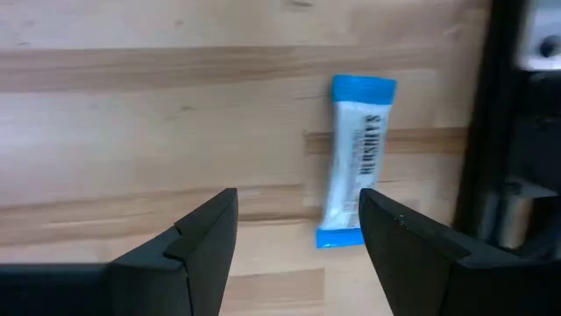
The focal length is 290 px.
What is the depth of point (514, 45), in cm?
13.3
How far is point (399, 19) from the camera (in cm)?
13.9
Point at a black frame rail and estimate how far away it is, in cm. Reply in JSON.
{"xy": [503, 132], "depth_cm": 14.2}
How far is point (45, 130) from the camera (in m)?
0.14
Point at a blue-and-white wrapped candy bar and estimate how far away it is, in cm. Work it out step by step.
Position in the image: (356, 162)
Opposite edges: (348, 245), (364, 77)
Span in the image = sqrt((364 - 348)**2 + (245 - 77)**2) = 169 px
True span ~ 9.2 cm
Distance = focal length * true span / span in the image = 290 * 9.2 / 169 = 15.8 cm
